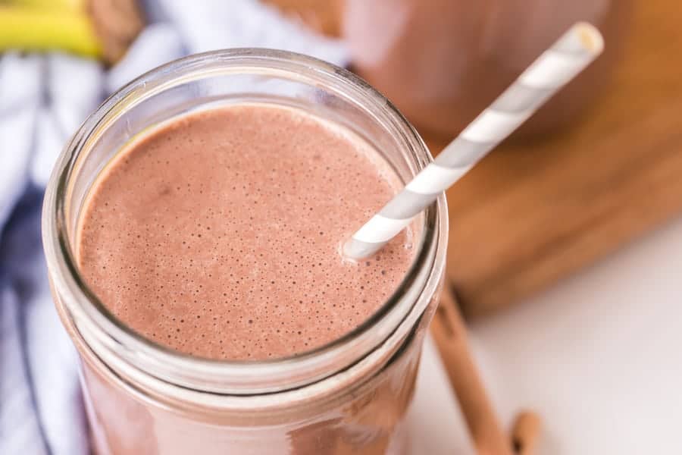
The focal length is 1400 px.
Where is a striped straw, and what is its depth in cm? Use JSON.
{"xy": [482, 136], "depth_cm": 26.0}
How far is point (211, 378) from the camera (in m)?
0.270
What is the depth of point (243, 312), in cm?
29.7
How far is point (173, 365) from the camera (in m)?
0.270
